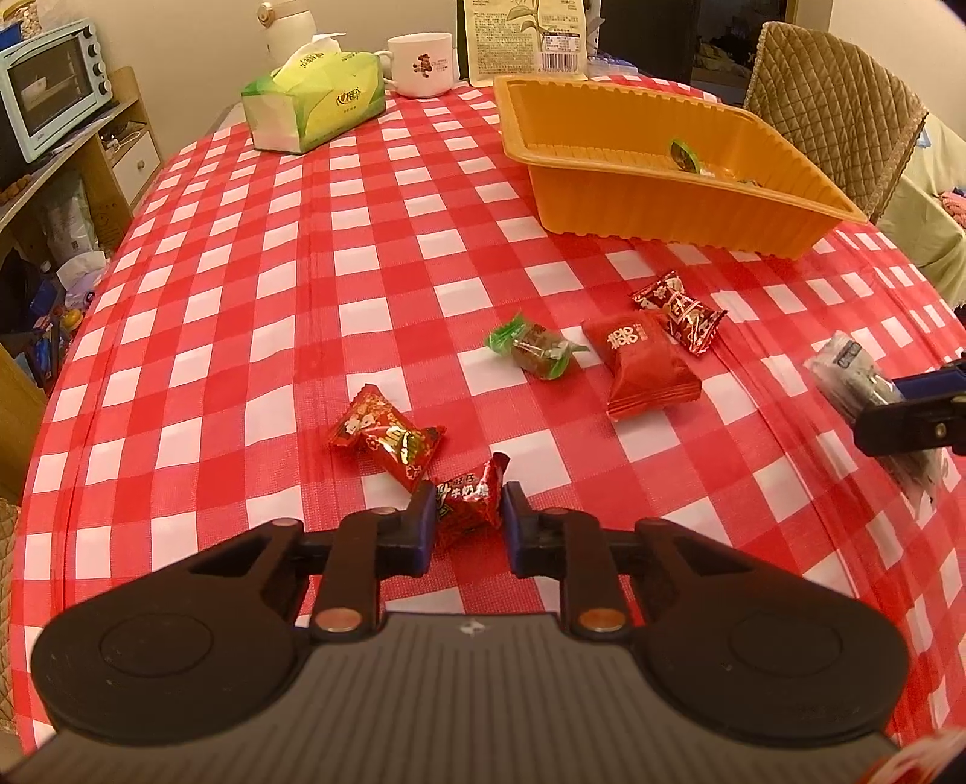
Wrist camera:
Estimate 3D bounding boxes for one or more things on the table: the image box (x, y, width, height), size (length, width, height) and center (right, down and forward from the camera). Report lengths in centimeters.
red snack packet: [330, 384, 116, 108]; [4.2, 2.9, 1.8]; [-3.9, 1.9, 18.5] cm
red snack packet: [583, 310, 119, 110]; [5.7, 4.6, 2.5]; [7.4, -1.7, 20.6] cm

